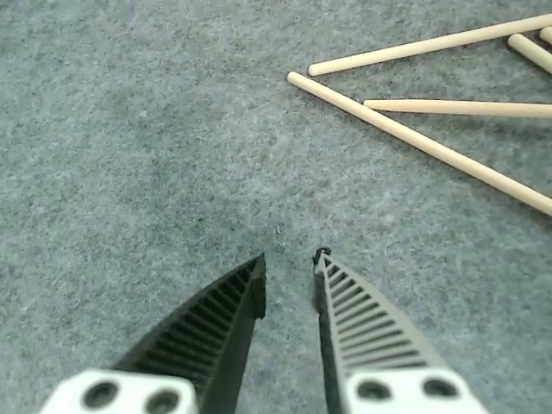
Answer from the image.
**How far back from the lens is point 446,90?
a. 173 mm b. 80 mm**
a

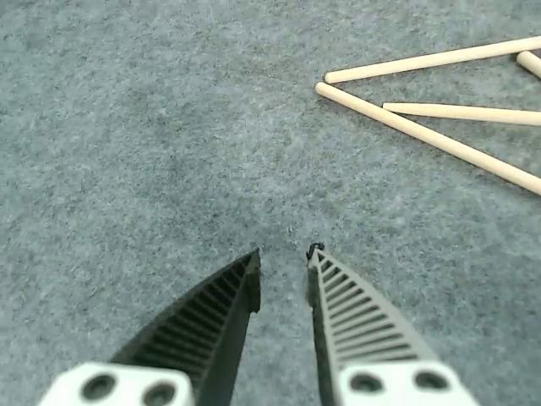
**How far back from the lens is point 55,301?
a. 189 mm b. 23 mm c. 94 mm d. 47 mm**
a

